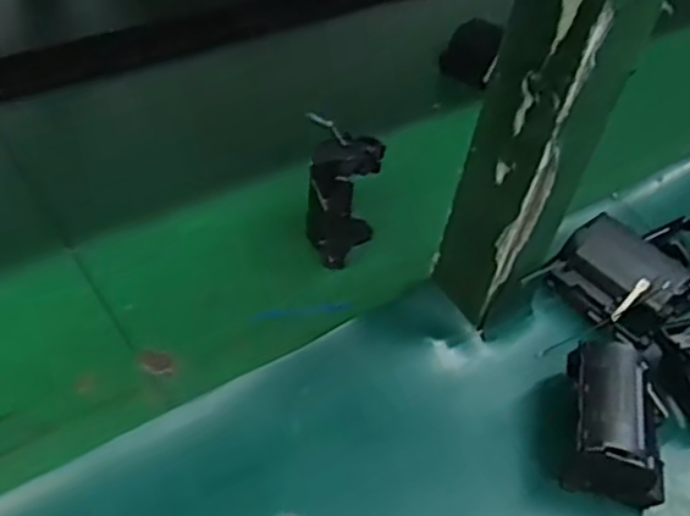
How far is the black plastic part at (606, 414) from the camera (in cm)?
35.9
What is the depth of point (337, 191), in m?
0.42
